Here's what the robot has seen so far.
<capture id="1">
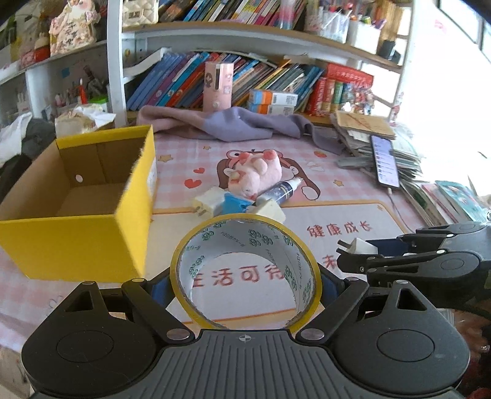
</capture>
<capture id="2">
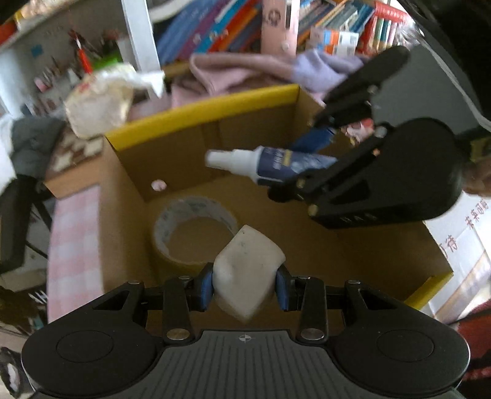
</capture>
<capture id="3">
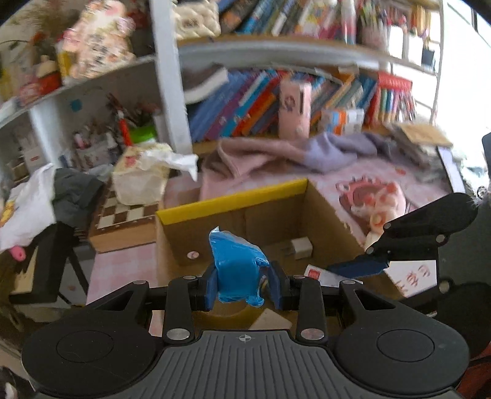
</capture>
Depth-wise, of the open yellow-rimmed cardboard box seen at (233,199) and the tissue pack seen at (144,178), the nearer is the open yellow-rimmed cardboard box.
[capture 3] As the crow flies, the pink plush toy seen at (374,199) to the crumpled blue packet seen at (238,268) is 35.4 centimeters.
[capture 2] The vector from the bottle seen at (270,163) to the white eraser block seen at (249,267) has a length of 8.0 centimeters.
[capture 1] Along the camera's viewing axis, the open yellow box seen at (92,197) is 37.5 centimeters out.
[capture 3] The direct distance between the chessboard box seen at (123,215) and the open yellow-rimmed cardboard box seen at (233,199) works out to 22.6 centimeters.
